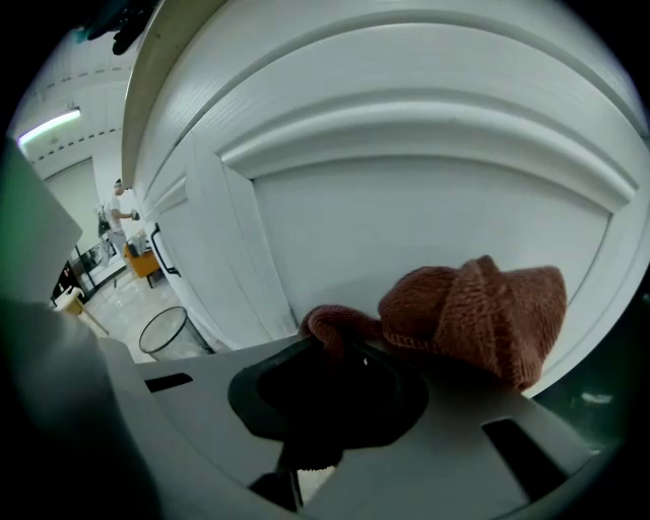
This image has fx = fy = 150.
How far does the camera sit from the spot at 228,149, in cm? 6.9 cm
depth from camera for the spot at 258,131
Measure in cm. 5.8 cm
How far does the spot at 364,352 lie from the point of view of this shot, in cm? 7.9 cm
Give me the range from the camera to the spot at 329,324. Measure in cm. 10.1 cm
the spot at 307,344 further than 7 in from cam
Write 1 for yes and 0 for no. 0
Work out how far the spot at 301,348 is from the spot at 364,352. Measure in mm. 37 mm
